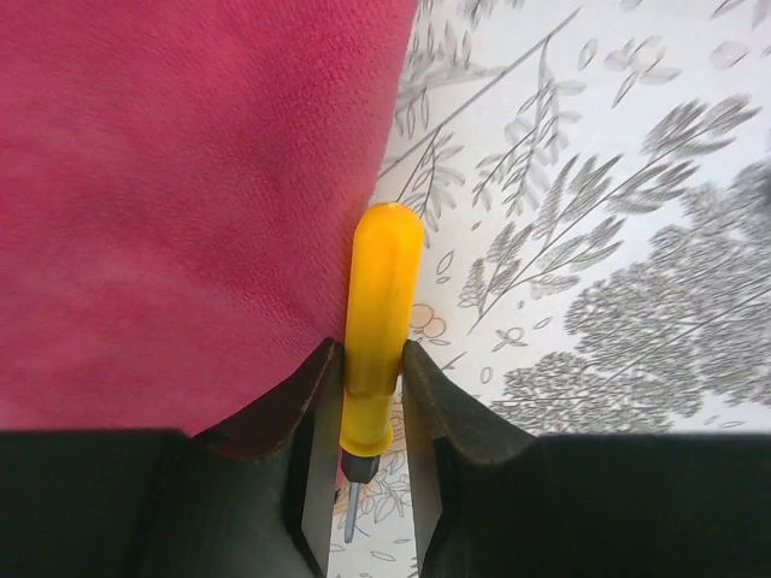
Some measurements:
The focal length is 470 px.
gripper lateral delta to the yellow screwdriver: Right: 0.4 cm.
